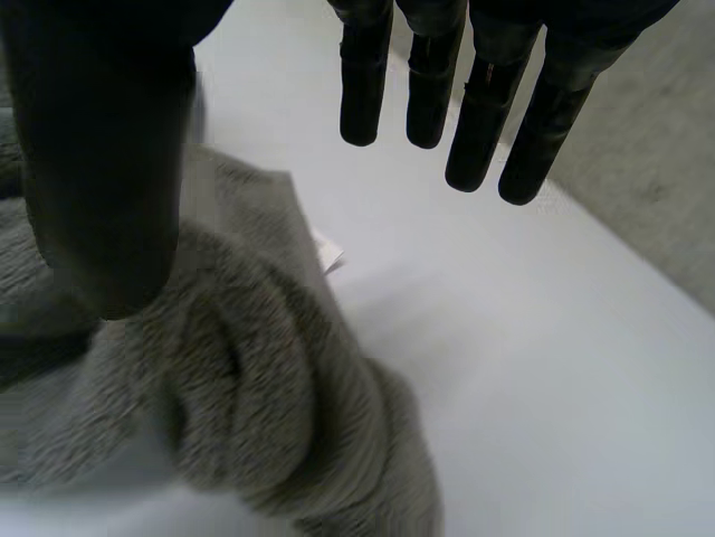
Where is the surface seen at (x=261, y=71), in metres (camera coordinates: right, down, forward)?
(-0.105, -0.222, 0.502)

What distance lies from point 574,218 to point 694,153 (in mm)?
148

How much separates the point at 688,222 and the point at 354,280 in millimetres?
473

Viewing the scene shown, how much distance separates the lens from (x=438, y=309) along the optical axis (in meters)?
0.342

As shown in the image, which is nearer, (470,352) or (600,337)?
(470,352)

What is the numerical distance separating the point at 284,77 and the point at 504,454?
1.479 feet

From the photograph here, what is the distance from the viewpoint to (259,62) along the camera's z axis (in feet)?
1.691

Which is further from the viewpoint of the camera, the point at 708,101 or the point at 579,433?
the point at 708,101

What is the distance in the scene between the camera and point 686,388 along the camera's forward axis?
404 mm

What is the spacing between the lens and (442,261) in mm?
389

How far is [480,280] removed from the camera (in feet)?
1.291

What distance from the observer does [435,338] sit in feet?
1.046

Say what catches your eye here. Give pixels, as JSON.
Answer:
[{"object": "bunched towel", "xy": [258, 392]}]

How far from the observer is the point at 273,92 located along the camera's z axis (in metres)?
0.478

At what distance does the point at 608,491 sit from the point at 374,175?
322mm

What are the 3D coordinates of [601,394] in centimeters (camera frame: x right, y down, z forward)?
(19.8, 10.3, 34.8)

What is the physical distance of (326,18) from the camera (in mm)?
751

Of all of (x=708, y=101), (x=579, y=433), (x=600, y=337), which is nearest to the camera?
(x=579, y=433)
